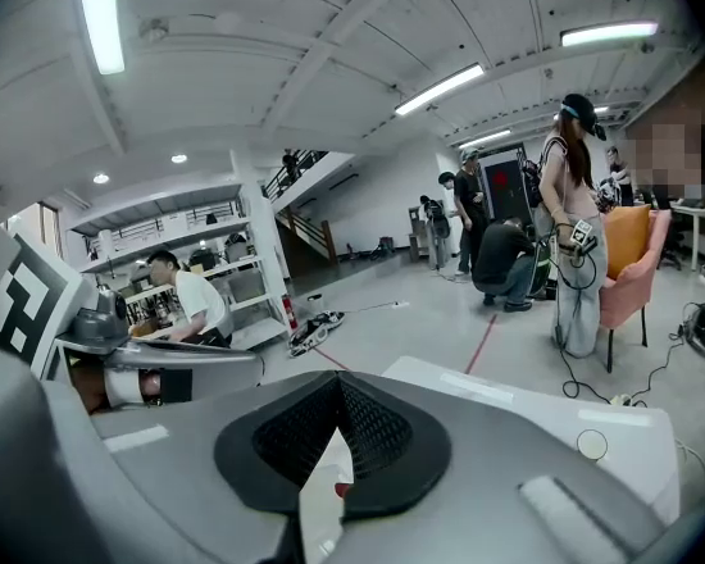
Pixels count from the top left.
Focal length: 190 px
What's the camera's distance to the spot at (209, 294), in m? 1.23 m
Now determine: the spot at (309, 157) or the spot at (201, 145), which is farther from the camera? the spot at (309, 157)
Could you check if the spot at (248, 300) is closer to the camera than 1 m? no
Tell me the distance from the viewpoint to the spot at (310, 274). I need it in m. 4.42 m
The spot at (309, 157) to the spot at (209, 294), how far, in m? 5.15 m
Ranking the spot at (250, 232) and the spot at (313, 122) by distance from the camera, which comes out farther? the spot at (313, 122)
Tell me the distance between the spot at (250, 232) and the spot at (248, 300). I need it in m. 0.81 m
